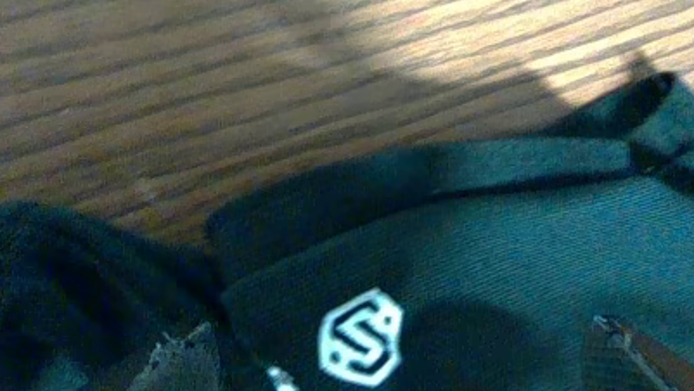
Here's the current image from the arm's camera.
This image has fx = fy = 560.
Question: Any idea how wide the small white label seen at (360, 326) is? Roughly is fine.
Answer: 17 millimetres.

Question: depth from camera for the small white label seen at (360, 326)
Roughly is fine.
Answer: 116 millimetres.

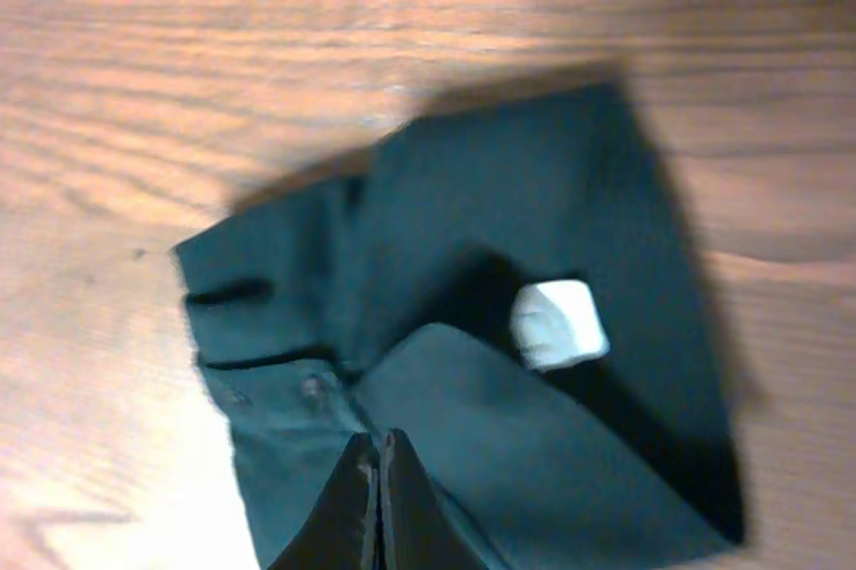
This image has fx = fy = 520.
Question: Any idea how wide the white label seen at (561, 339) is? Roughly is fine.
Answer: 30 millimetres.

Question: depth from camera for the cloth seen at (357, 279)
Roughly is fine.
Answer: 182 millimetres.

